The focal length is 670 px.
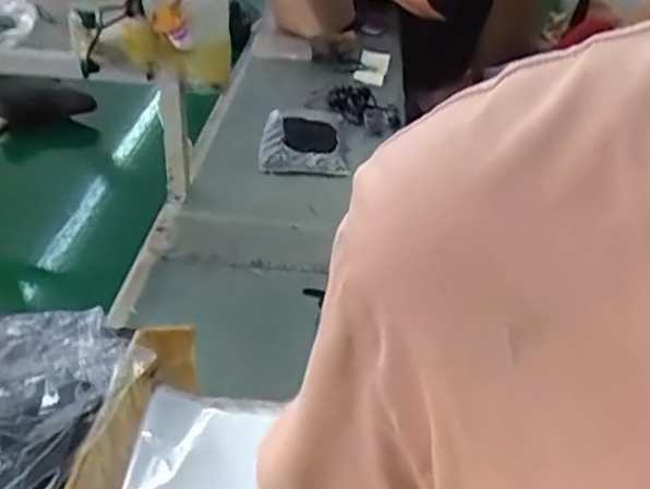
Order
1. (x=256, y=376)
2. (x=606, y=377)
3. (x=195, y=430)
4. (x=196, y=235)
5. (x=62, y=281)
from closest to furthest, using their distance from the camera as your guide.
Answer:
1. (x=606, y=377)
2. (x=195, y=430)
3. (x=256, y=376)
4. (x=196, y=235)
5. (x=62, y=281)

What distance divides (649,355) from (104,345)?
70.0 centimetres

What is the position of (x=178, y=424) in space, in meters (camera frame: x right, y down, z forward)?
(-0.188, 0.230, 0.863)

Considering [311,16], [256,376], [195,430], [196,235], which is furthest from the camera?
[311,16]

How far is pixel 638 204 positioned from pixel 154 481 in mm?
741

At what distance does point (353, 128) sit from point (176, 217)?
538 millimetres

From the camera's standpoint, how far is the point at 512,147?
0.690ft

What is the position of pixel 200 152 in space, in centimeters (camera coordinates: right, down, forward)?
(-27.5, -20.3, 148.0)

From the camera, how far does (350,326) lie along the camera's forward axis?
264 mm

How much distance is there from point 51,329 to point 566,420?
2.399 ft

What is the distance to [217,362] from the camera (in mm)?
1184

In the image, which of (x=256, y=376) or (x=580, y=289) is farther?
(x=256, y=376)

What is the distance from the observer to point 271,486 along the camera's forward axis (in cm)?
37.4

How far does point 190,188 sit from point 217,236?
13.6 cm

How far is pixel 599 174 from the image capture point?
0.652 feet

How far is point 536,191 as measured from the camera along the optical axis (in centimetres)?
20.3

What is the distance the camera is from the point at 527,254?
0.666ft

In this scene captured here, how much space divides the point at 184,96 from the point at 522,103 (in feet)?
3.91

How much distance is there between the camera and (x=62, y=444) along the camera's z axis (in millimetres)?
663

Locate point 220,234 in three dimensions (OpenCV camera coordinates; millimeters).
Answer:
(-219, -22, 1412)

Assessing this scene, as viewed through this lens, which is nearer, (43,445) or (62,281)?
(43,445)

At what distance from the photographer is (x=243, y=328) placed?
1.21m

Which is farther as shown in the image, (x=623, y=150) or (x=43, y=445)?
(x=43, y=445)
